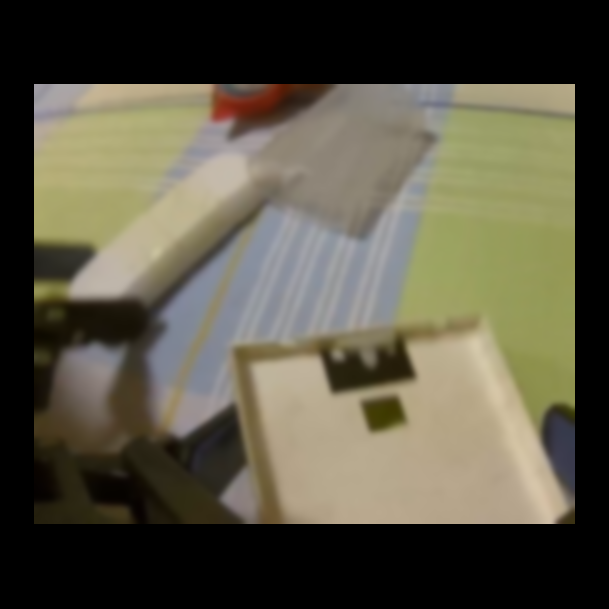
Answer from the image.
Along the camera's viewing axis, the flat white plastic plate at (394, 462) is 0.132m out.
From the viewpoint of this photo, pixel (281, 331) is 0.196m away.
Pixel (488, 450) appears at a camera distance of 0.130m.
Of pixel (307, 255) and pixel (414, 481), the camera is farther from pixel (307, 255).
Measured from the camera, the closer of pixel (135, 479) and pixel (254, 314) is pixel (135, 479).
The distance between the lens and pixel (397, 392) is 0.142m.
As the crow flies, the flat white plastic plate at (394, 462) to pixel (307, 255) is 0.105m.
